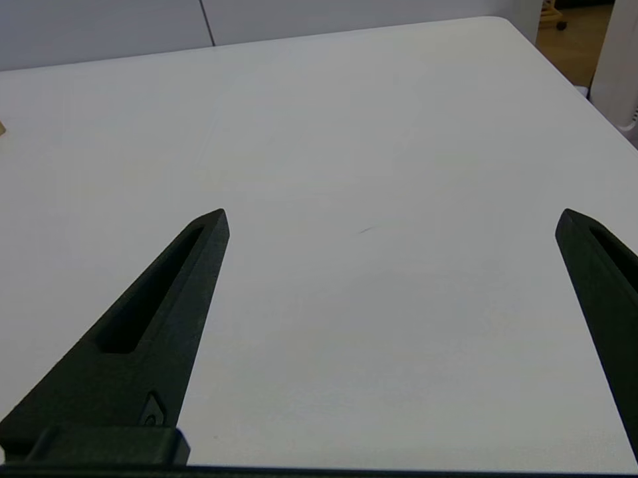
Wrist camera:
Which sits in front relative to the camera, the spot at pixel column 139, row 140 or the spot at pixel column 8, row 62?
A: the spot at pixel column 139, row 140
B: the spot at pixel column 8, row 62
A
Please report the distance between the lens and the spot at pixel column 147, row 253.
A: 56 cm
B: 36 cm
B
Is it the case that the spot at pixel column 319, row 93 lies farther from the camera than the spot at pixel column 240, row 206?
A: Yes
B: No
A
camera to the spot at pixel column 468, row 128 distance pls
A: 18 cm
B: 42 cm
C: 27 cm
B
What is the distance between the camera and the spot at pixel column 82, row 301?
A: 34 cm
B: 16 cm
A
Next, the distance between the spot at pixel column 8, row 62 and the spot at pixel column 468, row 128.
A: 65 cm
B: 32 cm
A
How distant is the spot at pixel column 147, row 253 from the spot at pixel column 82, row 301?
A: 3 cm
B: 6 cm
B
